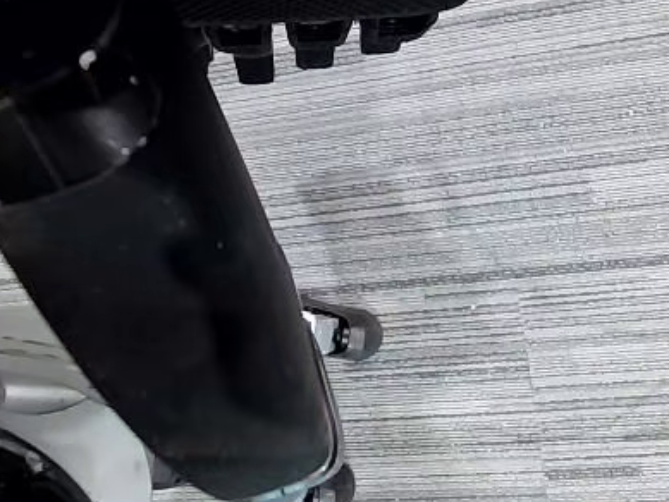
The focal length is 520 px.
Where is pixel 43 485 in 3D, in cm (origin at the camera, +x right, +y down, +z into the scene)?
(-7.6, 6.1, 13.3)

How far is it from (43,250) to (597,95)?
2.089 ft

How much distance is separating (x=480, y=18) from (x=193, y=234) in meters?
0.610

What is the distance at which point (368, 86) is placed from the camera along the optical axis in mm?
591

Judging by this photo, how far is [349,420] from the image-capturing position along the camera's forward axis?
1.962ft

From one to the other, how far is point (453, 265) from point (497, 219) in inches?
2.74

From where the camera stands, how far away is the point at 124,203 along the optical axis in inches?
2.28

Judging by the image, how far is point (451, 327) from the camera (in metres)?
0.596

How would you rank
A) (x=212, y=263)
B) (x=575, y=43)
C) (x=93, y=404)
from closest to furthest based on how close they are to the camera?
(x=212, y=263) < (x=93, y=404) < (x=575, y=43)

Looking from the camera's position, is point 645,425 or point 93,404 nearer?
point 93,404

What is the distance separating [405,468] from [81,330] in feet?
1.915

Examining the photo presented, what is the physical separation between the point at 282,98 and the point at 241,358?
1.806 ft

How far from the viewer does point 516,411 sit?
0.597 meters

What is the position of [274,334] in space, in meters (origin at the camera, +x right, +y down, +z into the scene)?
(-0.009, 0.012, 0.078)

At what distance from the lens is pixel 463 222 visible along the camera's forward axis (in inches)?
23.37

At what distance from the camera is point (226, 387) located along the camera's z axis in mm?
80

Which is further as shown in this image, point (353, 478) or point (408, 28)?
point (353, 478)

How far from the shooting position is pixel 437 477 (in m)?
0.599

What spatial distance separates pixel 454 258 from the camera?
0.594 m

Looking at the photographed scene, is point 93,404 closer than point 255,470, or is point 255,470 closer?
point 255,470

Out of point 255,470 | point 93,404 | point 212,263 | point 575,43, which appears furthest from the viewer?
point 575,43

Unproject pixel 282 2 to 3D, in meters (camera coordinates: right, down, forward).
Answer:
(-0.006, -0.031, 0.063)

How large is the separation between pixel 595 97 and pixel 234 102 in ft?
1.292
